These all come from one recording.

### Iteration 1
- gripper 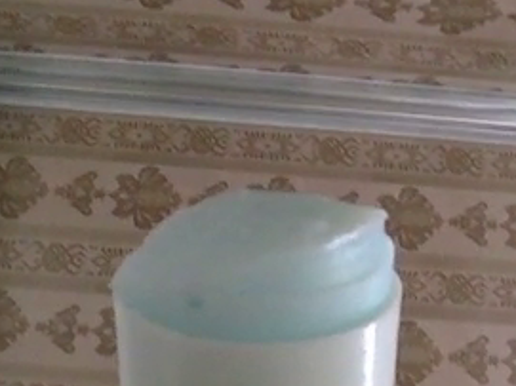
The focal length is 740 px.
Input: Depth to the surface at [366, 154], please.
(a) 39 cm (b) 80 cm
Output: b
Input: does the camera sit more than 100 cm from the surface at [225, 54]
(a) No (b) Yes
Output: a
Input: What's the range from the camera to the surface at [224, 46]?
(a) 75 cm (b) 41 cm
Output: a

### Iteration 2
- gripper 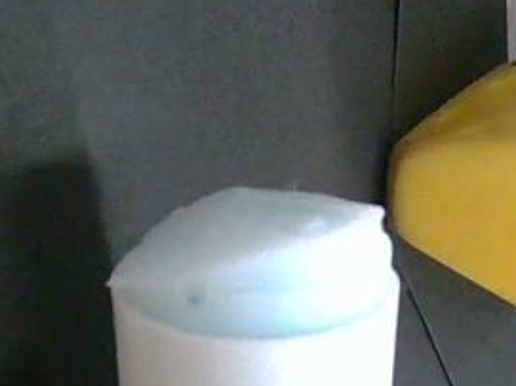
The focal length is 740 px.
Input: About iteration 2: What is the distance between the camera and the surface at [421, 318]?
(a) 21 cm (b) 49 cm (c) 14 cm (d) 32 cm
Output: c
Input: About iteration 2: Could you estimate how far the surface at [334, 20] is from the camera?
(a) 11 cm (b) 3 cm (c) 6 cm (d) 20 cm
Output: a
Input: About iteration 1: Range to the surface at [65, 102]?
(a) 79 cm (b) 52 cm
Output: a
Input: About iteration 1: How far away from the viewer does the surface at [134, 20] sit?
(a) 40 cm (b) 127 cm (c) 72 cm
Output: c
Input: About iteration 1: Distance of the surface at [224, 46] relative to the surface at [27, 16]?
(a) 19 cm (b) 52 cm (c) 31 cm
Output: a
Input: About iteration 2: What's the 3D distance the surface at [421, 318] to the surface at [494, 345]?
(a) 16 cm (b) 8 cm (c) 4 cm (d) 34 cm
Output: c
